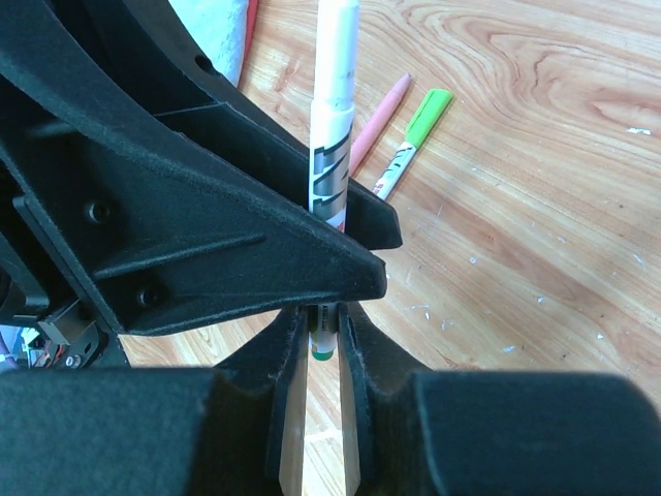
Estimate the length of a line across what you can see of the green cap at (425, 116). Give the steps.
Actual size ≈ 3.9 cm
Endpoints: (409, 141), (443, 90)
Apparent size = √((443 − 409)² + (141 − 90)²) = 61 px
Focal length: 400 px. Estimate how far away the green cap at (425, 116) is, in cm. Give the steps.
Distance from the camera = focal length × actual size ÷ apparent size = 400 × 3.9 ÷ 61 = 25.6 cm
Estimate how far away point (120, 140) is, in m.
0.089
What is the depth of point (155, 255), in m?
0.109
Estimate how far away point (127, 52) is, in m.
0.110
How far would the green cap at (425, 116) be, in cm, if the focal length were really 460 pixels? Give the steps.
Distance from the camera = focal length × actual size ÷ apparent size = 460 × 3.9 ÷ 61 = 29.4 cm
